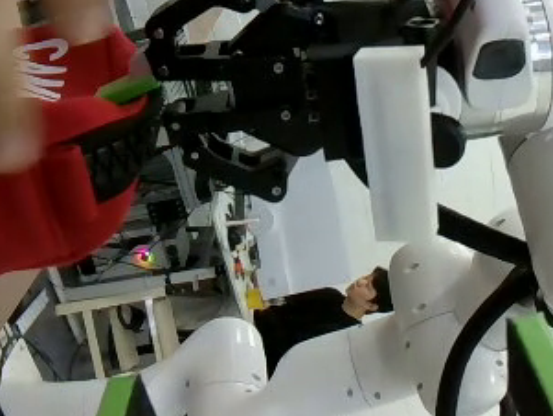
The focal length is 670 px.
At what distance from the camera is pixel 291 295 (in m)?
2.69

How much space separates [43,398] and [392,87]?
807 mm

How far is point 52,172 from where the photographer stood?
247 mm

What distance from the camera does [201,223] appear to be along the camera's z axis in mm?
2715

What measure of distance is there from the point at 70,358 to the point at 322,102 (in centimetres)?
282.3

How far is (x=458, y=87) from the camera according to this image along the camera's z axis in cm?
27.9

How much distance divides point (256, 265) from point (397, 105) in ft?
8.03

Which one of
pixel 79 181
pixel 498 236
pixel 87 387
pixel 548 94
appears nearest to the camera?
pixel 79 181

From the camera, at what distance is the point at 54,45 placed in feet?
1.27

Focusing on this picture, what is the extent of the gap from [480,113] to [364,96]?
0.321 feet

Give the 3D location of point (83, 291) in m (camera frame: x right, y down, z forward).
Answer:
(-0.856, 0.376, 2.871)

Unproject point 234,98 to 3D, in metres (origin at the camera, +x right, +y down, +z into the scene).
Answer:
(-0.021, -0.054, 0.328)

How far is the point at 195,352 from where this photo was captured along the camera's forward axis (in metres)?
0.91

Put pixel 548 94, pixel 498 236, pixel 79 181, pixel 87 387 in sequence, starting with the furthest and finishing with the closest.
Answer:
pixel 87 387
pixel 498 236
pixel 548 94
pixel 79 181

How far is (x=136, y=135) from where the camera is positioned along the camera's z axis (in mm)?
278

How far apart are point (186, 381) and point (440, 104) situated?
2.289 ft

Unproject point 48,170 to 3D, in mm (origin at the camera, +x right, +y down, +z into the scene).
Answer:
(-88, -14, 246)

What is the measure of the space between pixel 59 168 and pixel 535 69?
21.5 centimetres

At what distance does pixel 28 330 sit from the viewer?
2.52 m

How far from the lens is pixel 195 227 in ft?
9.08

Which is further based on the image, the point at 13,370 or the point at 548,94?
the point at 13,370

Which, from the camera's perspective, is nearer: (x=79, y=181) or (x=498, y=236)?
(x=79, y=181)
